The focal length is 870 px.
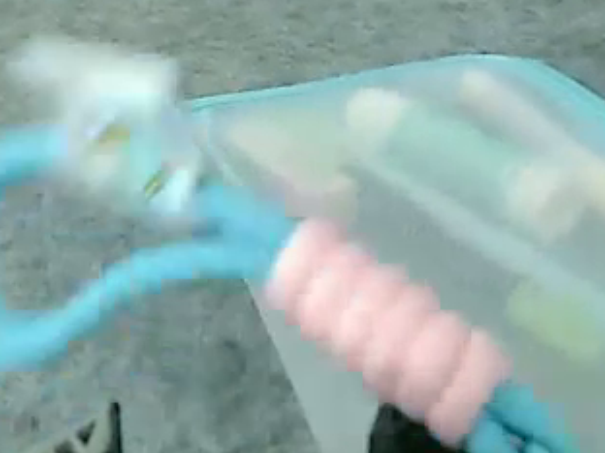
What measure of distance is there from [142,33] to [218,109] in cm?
7.7

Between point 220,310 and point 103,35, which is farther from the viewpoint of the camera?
point 103,35

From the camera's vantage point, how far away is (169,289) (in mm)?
263

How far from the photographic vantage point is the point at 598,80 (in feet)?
1.026

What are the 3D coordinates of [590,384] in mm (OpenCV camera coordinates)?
(69, 38, 217)

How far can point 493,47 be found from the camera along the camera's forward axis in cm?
33.2

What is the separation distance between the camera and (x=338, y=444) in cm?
22.2

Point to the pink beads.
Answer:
(388, 328)

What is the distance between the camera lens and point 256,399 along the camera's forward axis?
9.18 inches

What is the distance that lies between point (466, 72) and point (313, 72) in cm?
5.8

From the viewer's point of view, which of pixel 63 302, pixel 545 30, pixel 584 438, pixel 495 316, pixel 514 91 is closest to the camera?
pixel 584 438

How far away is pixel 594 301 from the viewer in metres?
0.234

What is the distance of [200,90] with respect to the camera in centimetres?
33.3

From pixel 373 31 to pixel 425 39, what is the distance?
2.1cm

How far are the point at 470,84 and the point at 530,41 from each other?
0.046m

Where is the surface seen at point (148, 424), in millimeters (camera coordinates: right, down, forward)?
(-41, 54, 231)

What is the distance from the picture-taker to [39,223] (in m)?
0.290

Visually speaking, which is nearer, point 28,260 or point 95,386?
point 95,386
